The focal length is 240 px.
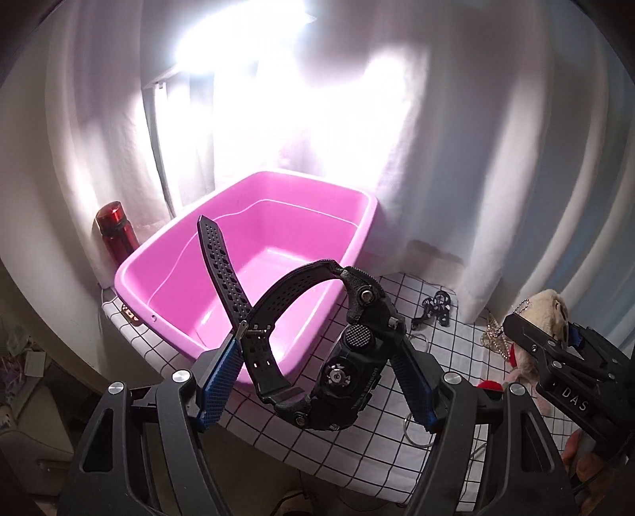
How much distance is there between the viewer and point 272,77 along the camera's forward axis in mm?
319

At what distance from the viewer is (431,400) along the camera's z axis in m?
0.065

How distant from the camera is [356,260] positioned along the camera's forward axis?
0.893ft

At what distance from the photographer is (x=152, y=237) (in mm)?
270

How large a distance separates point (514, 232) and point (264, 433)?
0.473 m

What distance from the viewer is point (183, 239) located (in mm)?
318

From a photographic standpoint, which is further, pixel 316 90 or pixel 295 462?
pixel 316 90

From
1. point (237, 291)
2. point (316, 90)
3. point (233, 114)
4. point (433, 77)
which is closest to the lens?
point (237, 291)

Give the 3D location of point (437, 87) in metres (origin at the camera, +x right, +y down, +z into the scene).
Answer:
(0.172, -0.254, 0.244)

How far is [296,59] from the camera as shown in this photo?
0.978ft

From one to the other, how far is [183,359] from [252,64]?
55.8 cm

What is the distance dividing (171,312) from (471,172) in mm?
551

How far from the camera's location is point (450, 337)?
0.406m

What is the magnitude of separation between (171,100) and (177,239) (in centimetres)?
32.4

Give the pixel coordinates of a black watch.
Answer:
(313, 349)

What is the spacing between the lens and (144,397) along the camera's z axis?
62mm

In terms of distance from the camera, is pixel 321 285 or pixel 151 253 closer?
pixel 151 253

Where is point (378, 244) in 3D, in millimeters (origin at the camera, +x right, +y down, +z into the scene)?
(116, -41, 447)

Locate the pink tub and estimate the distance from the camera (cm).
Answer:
(254, 254), 51.3 cm
